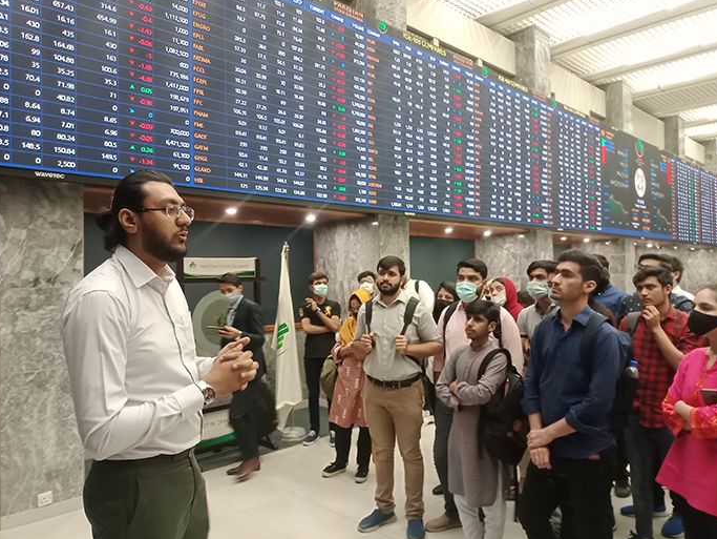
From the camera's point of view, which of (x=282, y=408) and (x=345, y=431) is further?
(x=282, y=408)

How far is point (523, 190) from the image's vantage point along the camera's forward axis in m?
7.20

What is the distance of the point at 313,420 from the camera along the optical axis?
4.92 m

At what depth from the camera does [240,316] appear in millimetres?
4167

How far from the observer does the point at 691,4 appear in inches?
281

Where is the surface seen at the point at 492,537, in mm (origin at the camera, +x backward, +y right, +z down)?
(-2582, 754, 1503)

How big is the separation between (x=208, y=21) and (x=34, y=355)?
9.57 feet

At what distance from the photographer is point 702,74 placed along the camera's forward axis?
10132mm

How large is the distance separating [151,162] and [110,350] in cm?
264

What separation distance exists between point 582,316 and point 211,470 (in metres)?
3.42

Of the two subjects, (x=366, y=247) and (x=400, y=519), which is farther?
(x=366, y=247)

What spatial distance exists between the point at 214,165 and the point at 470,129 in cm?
385

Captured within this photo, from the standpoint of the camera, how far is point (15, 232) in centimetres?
309

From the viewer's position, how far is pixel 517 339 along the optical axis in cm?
292

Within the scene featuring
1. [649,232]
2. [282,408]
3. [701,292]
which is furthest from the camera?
[649,232]

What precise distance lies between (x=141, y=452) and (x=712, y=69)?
1287 centimetres

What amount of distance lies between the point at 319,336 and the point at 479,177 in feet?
10.7

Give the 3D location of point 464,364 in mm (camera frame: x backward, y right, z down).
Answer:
(-2770, 638, 568)

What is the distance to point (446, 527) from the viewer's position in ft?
10.0

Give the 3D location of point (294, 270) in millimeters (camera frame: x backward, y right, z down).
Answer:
(-6136, -851, 14)

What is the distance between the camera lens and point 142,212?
1.49 meters

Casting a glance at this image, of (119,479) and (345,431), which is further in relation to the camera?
(345,431)

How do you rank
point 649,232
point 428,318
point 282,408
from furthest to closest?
point 649,232, point 282,408, point 428,318
